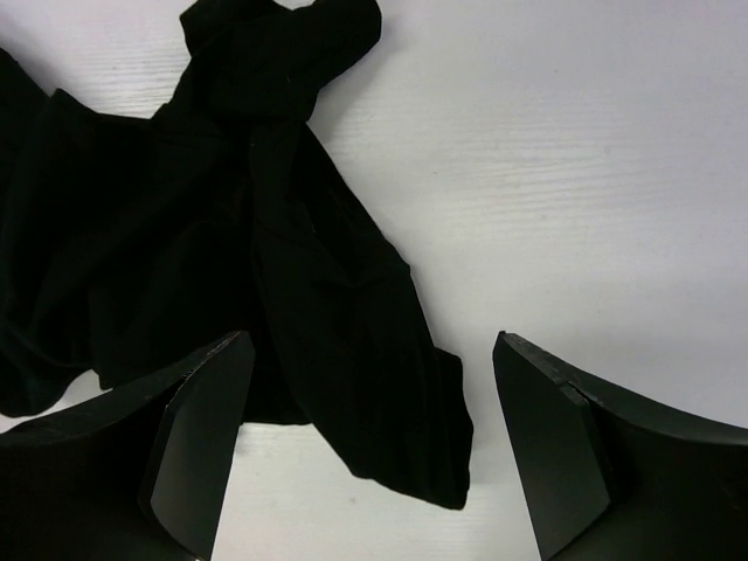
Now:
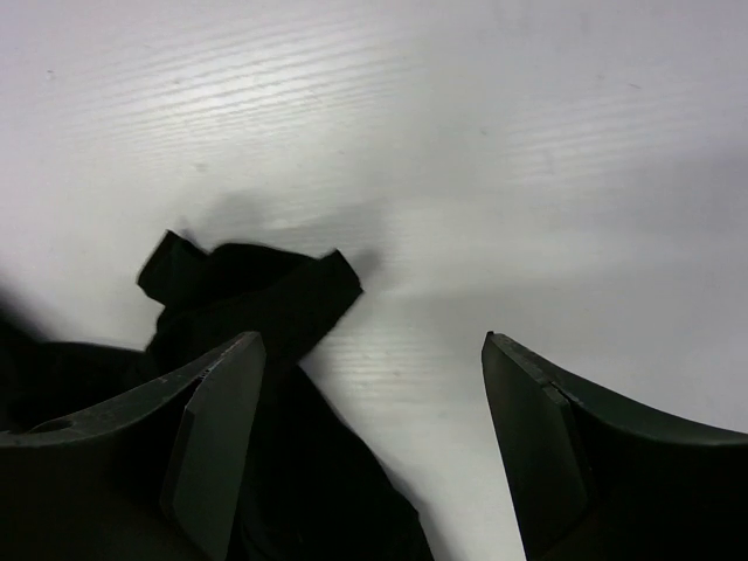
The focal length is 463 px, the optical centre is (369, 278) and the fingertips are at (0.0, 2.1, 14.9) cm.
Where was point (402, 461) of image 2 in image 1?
[397, 225]
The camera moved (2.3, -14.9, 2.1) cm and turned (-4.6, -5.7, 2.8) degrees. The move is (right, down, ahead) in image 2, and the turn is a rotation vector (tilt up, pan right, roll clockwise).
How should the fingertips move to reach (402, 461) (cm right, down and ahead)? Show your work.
Match in image 1: (397, 225)
Lens distortion: small
With the camera's turn undone = (397, 225) rotated by (4.6, 5.7, -2.8) degrees = (441, 184)
Shift in y = 184 − 461 = -277 px
Pixels from centre = 184 − 278 = -94 px
Depth = (focal length × move down − pixels from centre × move ahead) ÷ shift = (463 × (-14.9) − (-94) × 2.1) ÷ (-277) = (-6898.7 − (-197.4)) ÷ (-277) = -6701.3 ÷ (-277) = 24.2 cm
Right of the camera = (x − centre x) × depth ÷ focal length = (402 − 369) × 24.2 ÷ 463 = 1.7 cm
Down from the camera = (y − centre y) × depth ÷ focal length = (461 − 278) × 24.2 ÷ 463 = 9.6 cm
From the fingertips = (right, down, depth) − fingertips = (1.7, 9.6, 24.2) − (0.0, 2.1, 14.9) = (1.7, 7.5, 9.3) cm
Between the fingers? no
